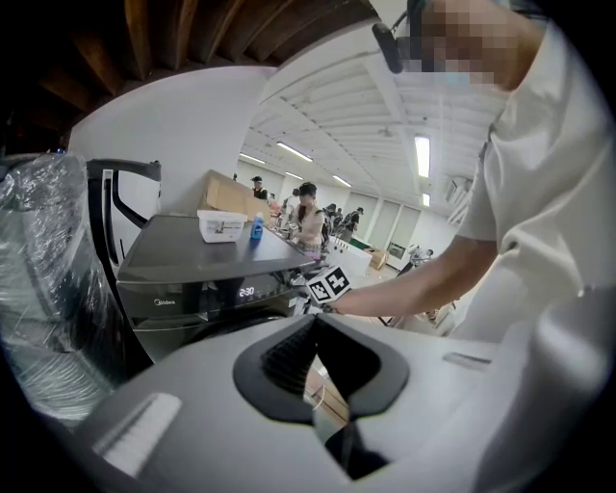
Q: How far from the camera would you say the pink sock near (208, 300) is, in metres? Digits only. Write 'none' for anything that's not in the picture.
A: none
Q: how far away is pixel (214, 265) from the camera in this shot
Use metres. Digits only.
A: 0.33
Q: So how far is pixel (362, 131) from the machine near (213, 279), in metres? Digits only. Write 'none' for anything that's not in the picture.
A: 3.01
